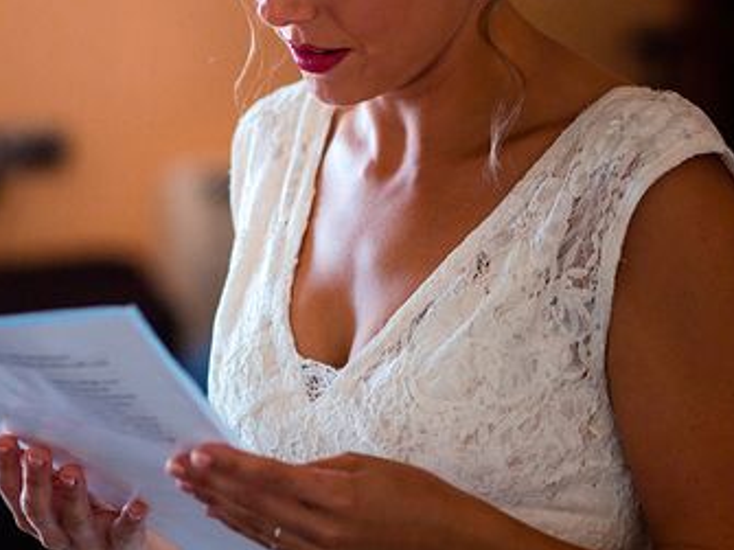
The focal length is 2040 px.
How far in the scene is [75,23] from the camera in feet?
11.5

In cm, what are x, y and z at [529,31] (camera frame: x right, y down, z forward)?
(11, -16, 132)

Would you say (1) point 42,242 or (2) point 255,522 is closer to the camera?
(2) point 255,522

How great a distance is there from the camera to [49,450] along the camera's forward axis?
1.20 m

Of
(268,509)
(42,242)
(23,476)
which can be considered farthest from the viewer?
(42,242)

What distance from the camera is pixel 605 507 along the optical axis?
123 centimetres

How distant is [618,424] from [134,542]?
12.9 inches

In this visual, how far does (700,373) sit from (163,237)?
253cm

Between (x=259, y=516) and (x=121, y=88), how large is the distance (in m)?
2.60

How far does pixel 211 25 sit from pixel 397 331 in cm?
237

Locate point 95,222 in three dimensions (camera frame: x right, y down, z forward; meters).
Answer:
(-0.48, -0.09, 3.60)

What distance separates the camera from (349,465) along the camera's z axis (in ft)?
3.44

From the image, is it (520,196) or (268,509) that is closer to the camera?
(268,509)

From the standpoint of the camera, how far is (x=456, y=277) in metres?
1.26

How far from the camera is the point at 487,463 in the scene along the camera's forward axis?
1.23 m

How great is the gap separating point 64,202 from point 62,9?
339mm

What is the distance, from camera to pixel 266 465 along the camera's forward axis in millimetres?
1014

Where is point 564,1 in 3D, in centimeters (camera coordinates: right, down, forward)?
(14, -19, 145)

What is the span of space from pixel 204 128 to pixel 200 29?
18cm

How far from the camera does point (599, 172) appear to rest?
1.21 meters

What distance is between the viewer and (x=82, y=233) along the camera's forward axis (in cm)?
359

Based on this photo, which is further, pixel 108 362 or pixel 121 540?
pixel 121 540

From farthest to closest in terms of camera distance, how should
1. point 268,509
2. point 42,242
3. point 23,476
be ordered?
1. point 42,242
2. point 23,476
3. point 268,509
